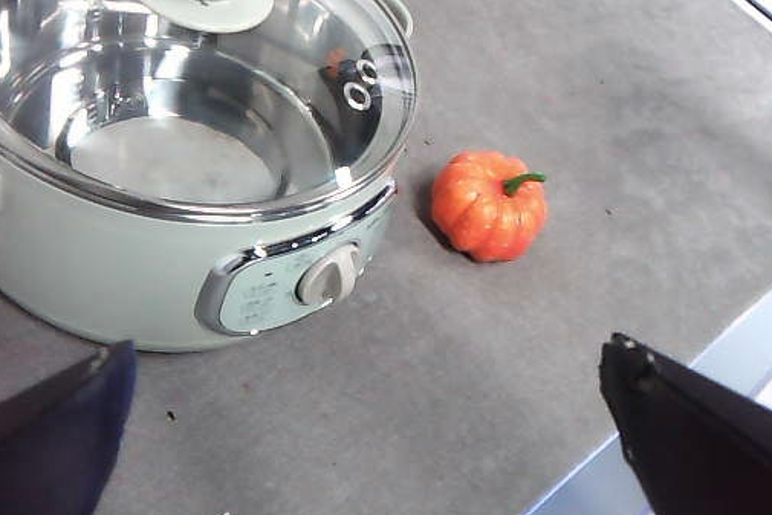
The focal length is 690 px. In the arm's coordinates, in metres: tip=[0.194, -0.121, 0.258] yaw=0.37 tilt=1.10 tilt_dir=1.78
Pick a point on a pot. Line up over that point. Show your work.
Pot: pixel (100, 266)
Where the gripper would land: below the image
Error right in the image ≈ -0.079 m
Error up in the image ≈ 0.121 m
Image right, in the arm's axes = (cos(yaw), sin(yaw)) = (cos(0.37), sin(0.37)) = (0.932, 0.362)
Image up, in the arm's axes = (-sin(yaw), cos(yaw)) = (-0.362, 0.932)
Move = error right × image right + error up × image up = -0.079 × (0.932, 0.362) + 0.121 × (-0.362, 0.932) = (-0.117, 0.084) m
New position = tip + move = (0.194, -0.121) + (-0.117, 0.084) = (0.077, -0.037) m
Distance to move = √((-0.117)² + 0.084²) = 0.144 m
Lined up already (within 0.02 m)? 0.144 ≥ 0.02, so no
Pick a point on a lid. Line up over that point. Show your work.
Lid: pixel (170, 49)
Where the gripper would land: below the image
Error right in the image ≈ -0.081 m
Error up in the image ≈ 0.317 m
Image right, in the arm's axes = (cos(yaw), sin(yaw)) = (cos(0.37), sin(0.37)) = (0.932, 0.362)
Image up, in the arm's axes = (-sin(yaw), cos(yaw)) = (-0.362, 0.932)
Move = error right × image right + error up × image up = -0.081 × (0.932, 0.362) + 0.317 × (-0.362, 0.932) = (-0.190, 0.266) m
New position = tip + move = (0.194, -0.121) + (-0.190, 0.266) = (0.004, 0.145) m
Distance to move = √((-0.190)² + 0.266²) = 0.327 m
Lined up already (within 0.02 m)? 0.327 ≥ 0.02, so no
